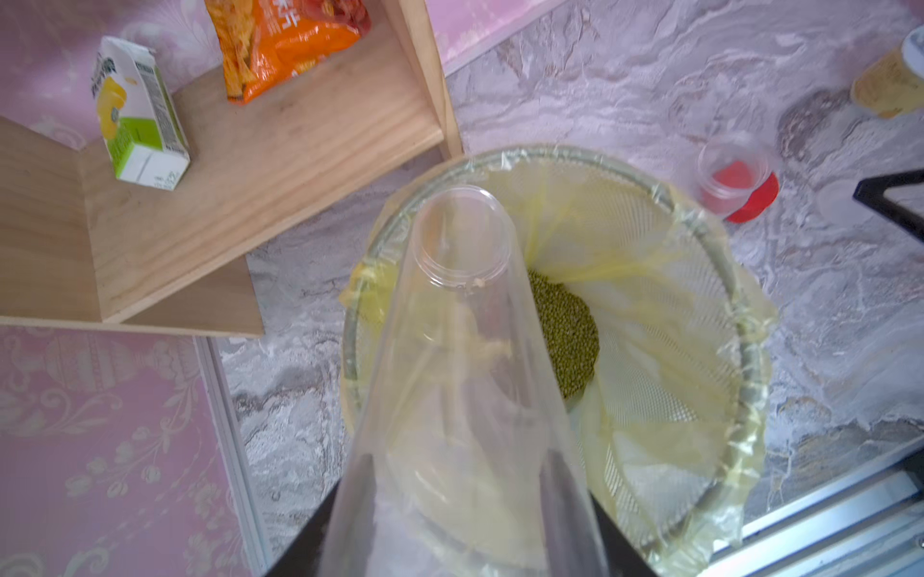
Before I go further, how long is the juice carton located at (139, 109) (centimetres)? About 14.8 centimetres.
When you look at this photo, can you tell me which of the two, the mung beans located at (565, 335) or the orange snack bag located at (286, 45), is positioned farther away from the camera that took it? The mung beans.
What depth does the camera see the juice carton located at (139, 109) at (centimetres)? About 29.6 centimetres.
